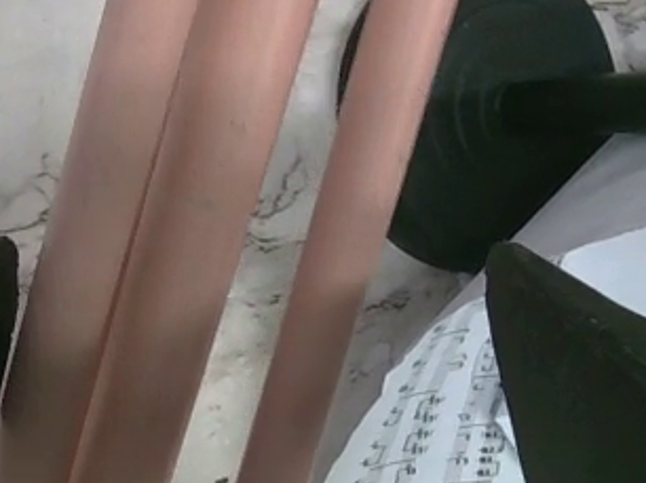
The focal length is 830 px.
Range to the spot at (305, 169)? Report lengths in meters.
~0.254 m

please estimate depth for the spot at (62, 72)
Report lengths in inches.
~8.5 in

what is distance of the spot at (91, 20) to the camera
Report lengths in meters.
~0.218 m

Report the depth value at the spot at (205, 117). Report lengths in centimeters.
~11.9 cm

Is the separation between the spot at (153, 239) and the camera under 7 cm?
no

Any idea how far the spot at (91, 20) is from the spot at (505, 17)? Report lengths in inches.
~5.2 in

